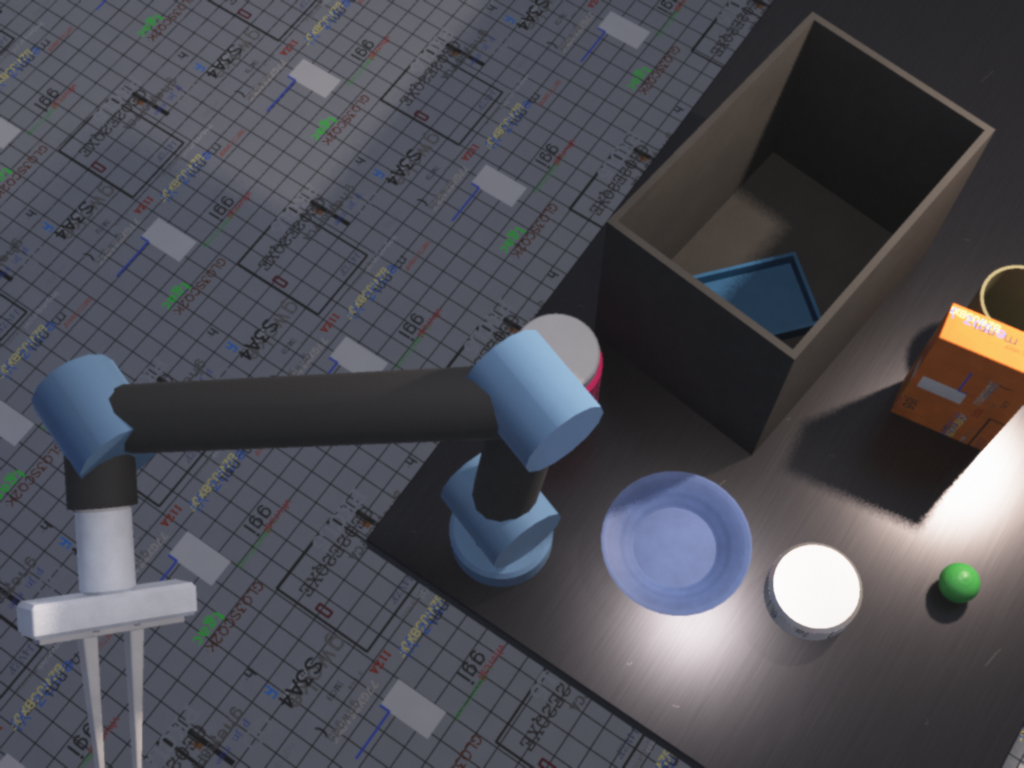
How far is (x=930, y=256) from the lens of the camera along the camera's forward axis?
138.4 cm

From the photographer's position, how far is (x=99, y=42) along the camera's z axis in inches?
92.96

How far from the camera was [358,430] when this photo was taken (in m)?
1.02

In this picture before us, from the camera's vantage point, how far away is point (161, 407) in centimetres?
104.5

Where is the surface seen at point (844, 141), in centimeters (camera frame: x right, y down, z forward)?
(33.3, -24.3, 133.5)

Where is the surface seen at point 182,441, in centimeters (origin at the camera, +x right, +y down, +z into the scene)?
(-25.9, 4.5, 104.9)

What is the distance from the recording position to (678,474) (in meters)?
1.27

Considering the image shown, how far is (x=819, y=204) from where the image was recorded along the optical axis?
1407 mm

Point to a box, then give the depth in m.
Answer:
[966,379], 1.198 m

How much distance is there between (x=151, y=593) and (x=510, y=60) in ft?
4.87

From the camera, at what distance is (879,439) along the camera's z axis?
1302 mm

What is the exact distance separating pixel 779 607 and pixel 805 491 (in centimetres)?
13.3

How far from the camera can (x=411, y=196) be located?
2.23 metres

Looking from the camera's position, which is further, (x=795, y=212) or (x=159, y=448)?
(x=795, y=212)

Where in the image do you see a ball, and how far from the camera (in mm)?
[959, 582], 1207 mm

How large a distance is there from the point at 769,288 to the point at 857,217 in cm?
13.1

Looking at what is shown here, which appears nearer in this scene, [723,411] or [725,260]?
[723,411]

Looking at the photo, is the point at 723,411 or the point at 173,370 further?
the point at 173,370

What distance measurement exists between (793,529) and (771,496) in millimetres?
38
